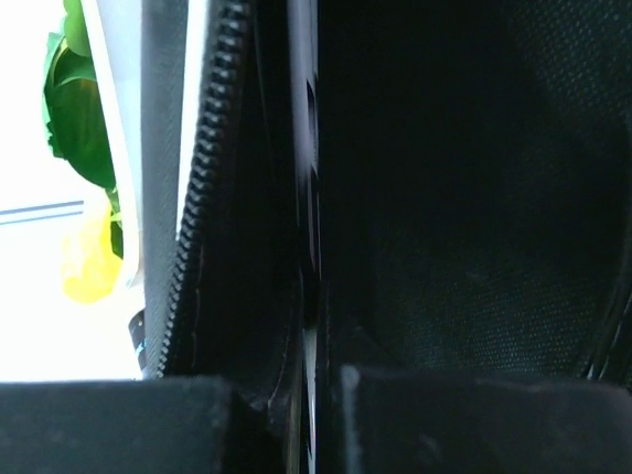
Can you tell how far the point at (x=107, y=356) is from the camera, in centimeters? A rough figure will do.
85 cm
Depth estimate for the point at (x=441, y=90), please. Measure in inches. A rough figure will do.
5 in
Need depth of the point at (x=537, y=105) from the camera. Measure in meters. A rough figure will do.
0.12 m
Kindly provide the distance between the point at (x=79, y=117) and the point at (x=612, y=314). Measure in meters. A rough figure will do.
0.28 m
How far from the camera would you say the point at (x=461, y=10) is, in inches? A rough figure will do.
5 in
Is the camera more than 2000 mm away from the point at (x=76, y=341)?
No
